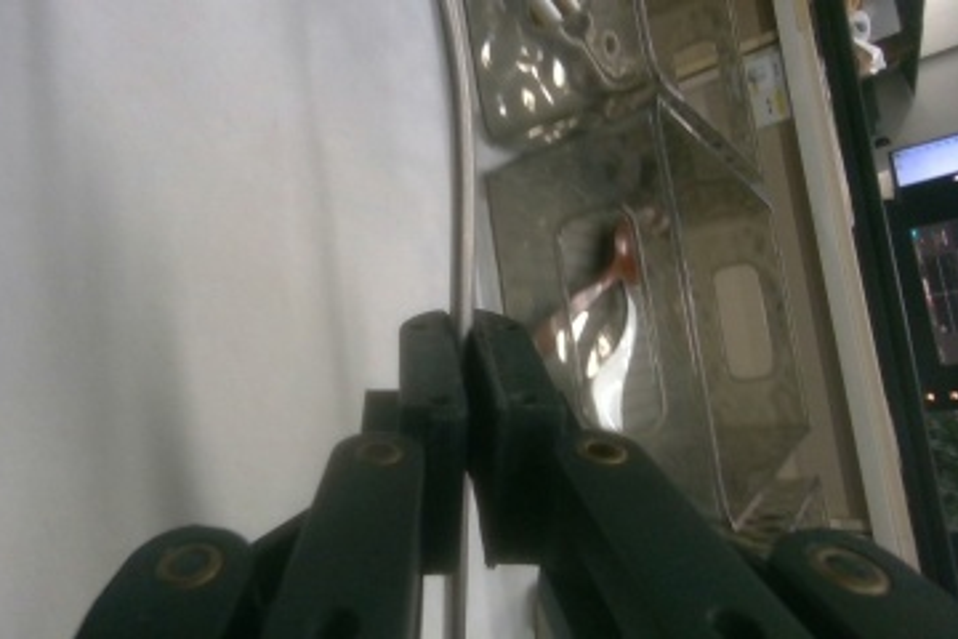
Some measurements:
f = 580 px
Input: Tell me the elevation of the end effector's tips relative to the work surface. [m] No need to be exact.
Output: The drop is 0.06 meters.
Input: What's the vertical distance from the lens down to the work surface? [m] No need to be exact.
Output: The camera is at 0.13 meters.
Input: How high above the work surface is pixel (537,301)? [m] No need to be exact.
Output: Its height is 0.02 meters.
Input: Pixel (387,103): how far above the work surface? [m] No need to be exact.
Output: It's 0.00 meters up.
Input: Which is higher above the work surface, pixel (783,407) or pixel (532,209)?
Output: It's pixel (783,407).
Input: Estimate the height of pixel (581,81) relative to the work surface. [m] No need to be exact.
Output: It's 0.05 meters up.
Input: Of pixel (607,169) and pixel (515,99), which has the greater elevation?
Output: Pixel (607,169) is higher.
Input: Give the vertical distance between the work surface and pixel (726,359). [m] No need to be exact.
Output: Its height is 0.03 meters.
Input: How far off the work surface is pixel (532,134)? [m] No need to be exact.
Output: It's 0.02 meters up.
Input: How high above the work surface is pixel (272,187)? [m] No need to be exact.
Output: It's 0.00 meters up.
